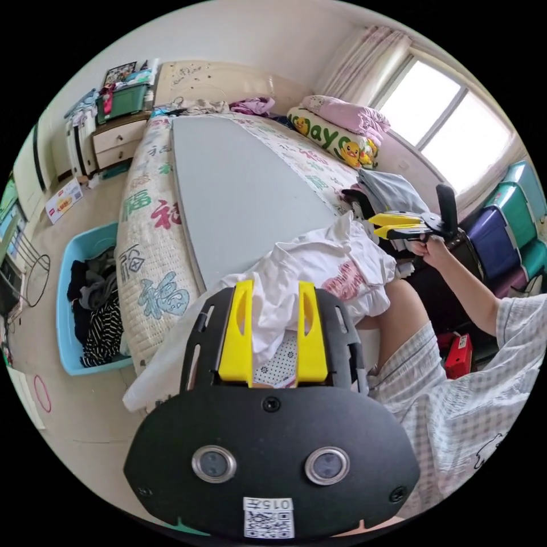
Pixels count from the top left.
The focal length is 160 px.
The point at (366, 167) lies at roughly 125.1 centimeters from the camera.
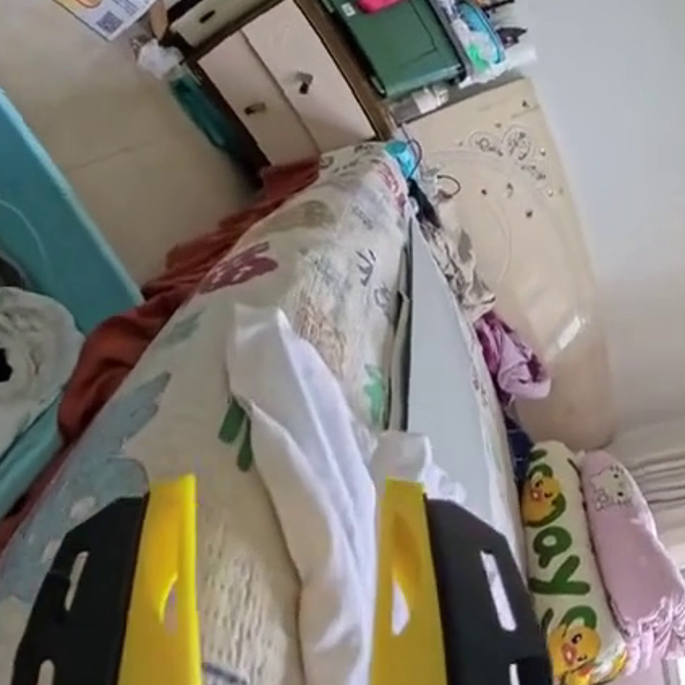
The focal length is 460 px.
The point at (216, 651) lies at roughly 16.6 centimeters from the camera.
